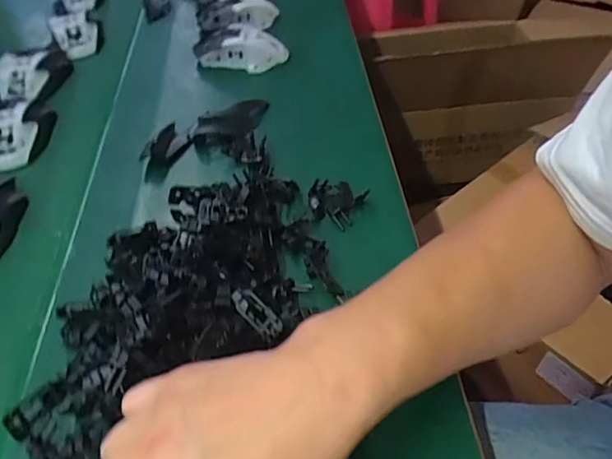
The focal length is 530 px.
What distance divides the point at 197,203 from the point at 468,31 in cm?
102.5

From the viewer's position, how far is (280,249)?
0.44 metres

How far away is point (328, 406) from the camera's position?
0.25 meters

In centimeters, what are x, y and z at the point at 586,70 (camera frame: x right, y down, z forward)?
(50.1, -28.5, 94.6)

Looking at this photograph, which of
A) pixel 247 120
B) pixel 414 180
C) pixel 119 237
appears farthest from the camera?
pixel 414 180

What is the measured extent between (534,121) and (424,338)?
92.8 centimetres

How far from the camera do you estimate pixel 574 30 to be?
140.4 cm

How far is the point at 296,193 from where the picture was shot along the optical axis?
492mm

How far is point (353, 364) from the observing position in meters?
0.26

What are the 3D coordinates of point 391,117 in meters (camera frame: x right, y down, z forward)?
(0.164, -0.214, 1.006)

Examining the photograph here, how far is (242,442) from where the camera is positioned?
0.794ft

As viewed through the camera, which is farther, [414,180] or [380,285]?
[414,180]

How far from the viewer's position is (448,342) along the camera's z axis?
0.30 meters

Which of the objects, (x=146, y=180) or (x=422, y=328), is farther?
(x=146, y=180)

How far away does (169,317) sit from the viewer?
367 mm

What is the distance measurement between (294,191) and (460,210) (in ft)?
1.58

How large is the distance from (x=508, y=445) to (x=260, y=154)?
32.3cm

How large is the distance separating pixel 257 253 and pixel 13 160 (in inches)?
11.40

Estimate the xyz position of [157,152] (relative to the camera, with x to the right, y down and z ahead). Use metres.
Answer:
(-0.144, -0.075, 0.512)

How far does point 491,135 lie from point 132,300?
91.2cm

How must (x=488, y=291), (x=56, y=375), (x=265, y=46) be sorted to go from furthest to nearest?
1. (x=265, y=46)
2. (x=56, y=375)
3. (x=488, y=291)

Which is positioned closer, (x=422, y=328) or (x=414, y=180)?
(x=422, y=328)

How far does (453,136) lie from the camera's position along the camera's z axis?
3.575ft
